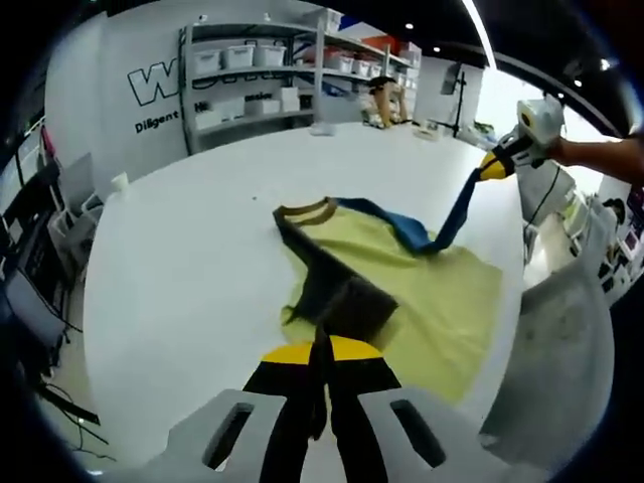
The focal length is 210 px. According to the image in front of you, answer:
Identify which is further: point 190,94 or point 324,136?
point 190,94

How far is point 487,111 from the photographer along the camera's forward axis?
3.31 m

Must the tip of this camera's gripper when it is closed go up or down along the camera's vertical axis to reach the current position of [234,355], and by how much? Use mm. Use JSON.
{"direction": "down", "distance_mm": 85}

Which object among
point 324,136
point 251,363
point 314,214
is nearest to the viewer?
point 251,363

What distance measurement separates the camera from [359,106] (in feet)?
4.89

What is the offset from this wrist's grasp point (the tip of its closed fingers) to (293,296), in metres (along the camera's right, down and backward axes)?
(-0.041, 0.023, -0.148)

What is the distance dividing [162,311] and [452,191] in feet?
2.53

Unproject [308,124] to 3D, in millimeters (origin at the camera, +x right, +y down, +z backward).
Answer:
(-256, -1668, -2747)

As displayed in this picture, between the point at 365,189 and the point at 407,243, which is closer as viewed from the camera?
the point at 407,243

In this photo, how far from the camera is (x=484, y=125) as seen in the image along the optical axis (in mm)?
2600

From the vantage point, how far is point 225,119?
1.80m

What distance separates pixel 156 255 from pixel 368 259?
0.40m

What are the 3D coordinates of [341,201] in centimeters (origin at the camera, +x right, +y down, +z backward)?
(3.4, -8.5, -46.3)

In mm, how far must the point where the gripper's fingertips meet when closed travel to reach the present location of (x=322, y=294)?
133

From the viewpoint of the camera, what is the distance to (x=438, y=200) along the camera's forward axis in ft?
1.70

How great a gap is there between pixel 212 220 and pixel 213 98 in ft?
7.89

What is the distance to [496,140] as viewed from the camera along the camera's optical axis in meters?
2.42

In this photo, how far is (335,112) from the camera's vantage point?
4.328ft

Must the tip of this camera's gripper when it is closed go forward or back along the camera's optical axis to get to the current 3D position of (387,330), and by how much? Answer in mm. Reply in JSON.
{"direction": "forward", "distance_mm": 119}

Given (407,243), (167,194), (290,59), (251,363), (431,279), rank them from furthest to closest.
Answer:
1. (290,59)
2. (167,194)
3. (407,243)
4. (431,279)
5. (251,363)

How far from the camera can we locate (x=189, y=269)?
30.2cm

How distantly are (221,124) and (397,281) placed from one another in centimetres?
209.7

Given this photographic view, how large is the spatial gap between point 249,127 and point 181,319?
269.3 cm

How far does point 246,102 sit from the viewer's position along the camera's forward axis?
2.14 metres

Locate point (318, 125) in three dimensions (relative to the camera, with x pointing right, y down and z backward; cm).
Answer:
(-4.1, -61.0, -101.8)

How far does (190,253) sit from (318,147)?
0.66 m

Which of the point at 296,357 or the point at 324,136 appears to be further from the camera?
the point at 324,136
